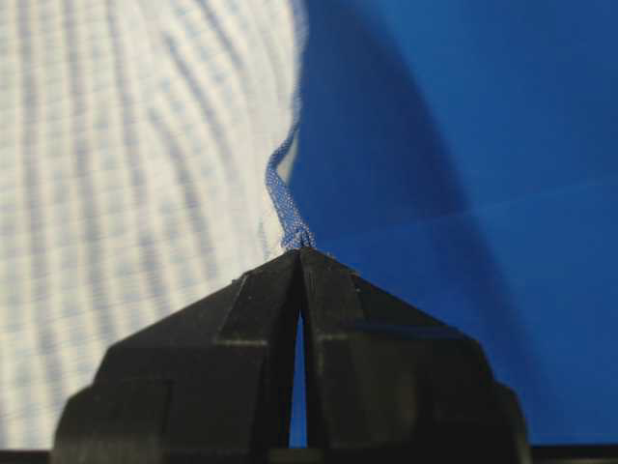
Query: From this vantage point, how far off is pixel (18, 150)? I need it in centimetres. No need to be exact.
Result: around 32 cm
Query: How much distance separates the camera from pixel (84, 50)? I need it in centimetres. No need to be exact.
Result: around 36 cm
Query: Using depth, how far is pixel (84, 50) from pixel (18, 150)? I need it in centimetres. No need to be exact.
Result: around 7 cm
